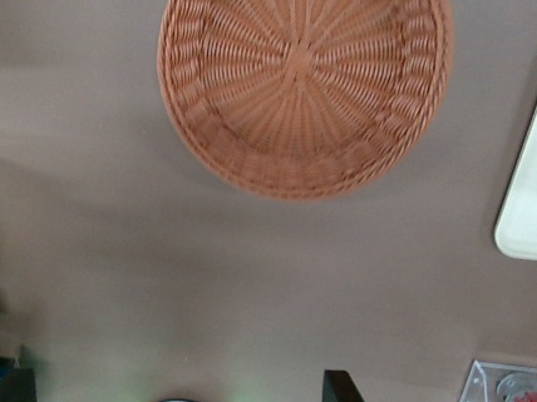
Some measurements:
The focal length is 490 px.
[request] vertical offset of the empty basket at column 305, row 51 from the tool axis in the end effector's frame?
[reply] 0.174 metres up
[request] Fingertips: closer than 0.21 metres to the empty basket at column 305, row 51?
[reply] Nope
